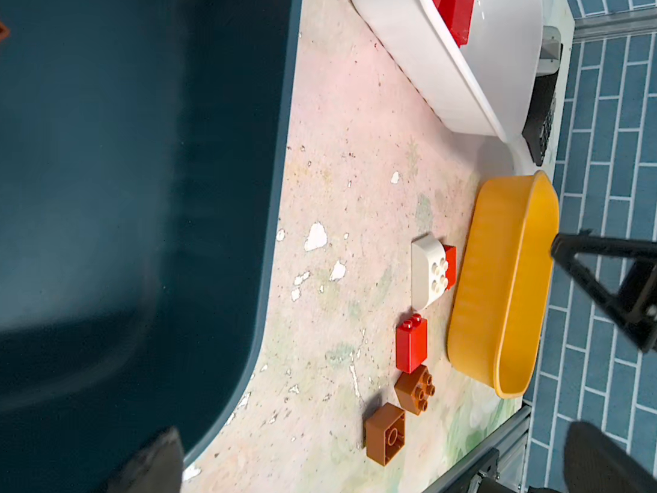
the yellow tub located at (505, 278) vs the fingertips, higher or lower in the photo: higher
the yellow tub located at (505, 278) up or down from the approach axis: down
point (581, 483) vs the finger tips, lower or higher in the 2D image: lower
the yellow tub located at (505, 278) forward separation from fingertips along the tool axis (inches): 11.3
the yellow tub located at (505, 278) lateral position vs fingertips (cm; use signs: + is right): 14.5
